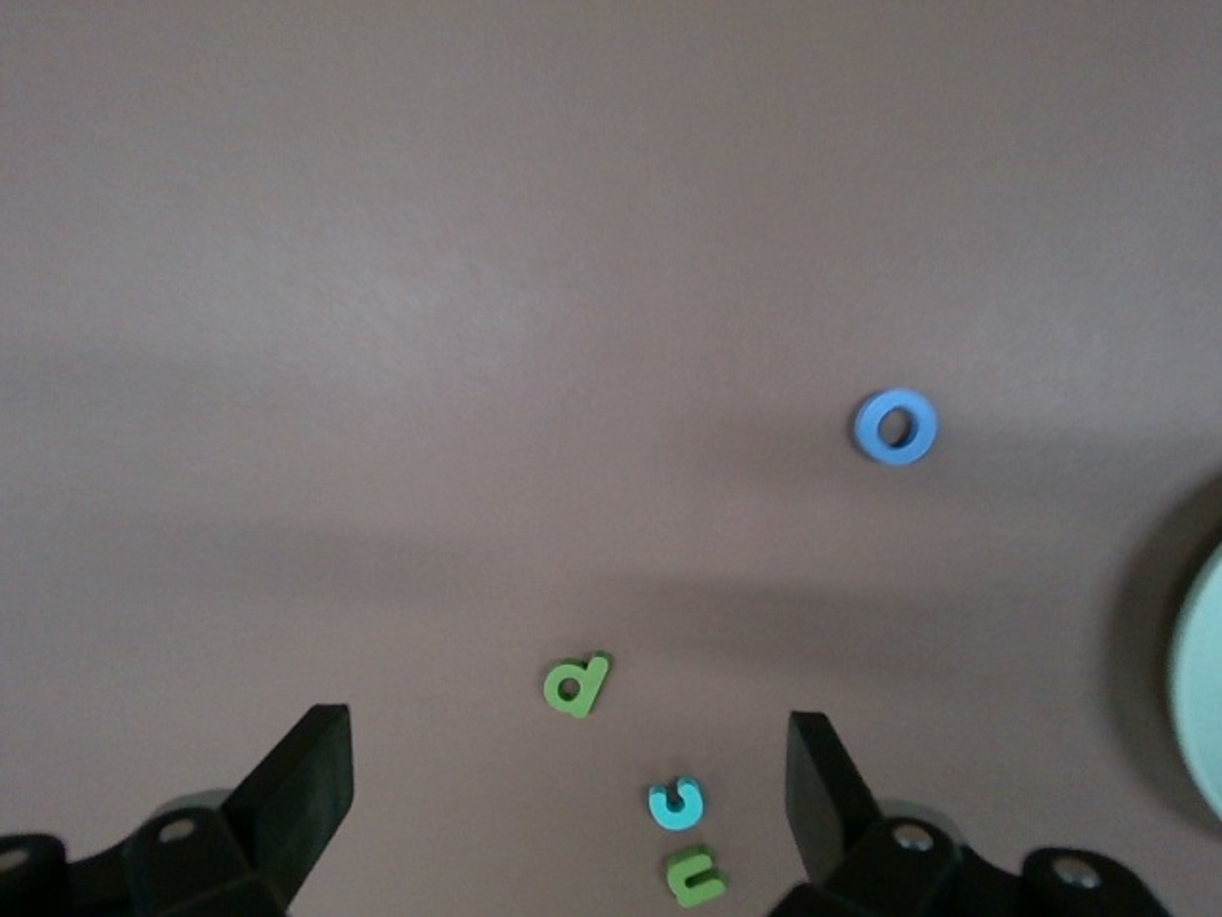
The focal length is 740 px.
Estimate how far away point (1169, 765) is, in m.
0.343
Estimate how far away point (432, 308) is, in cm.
33.3
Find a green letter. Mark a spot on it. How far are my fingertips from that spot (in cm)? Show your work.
Where the fingertips would meet: pixel (570, 746), depth ≈ 16.4 cm
Green letter: pixel (575, 702), depth ≈ 34.7 cm
Ahead = object depth - fingertip depth = 34.7 - 16.4 = 18.3 cm
Right of the fingertips ≈ -0.9 cm
Down from the fingertips ≈ 4.8 cm
Straight-line distance = sqrt(ahead^2 + right^2 + down^2) = sqrt(18.3^2 + (-0.9)^2 + 4.8^2) = 18.9 cm
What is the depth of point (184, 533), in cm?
35.3
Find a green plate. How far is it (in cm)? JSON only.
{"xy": [1190, 629], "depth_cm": 30.9}
